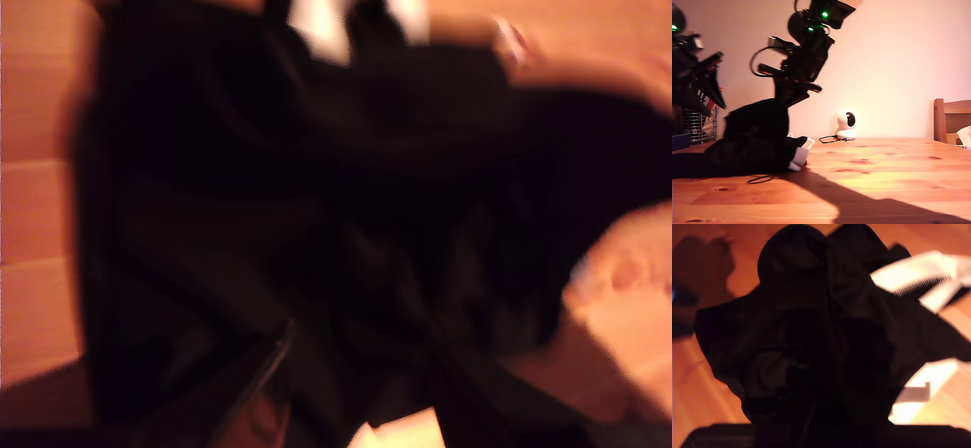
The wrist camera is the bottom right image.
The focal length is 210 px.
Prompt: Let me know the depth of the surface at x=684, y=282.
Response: 0.340 meters

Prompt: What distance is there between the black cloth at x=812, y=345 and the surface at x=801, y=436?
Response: 0.193 meters

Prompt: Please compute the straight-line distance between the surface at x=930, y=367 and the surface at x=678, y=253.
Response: 0.427 meters

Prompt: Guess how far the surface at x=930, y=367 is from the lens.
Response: 0.235 meters

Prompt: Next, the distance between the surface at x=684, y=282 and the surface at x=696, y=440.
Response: 0.362 meters

